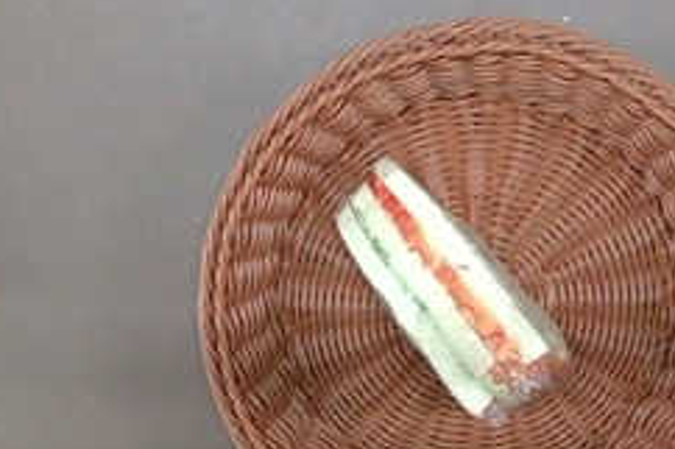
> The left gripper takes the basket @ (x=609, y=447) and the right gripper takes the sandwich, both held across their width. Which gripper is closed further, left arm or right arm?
right arm
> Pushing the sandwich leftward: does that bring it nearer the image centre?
yes
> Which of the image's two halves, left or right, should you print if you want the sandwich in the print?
right
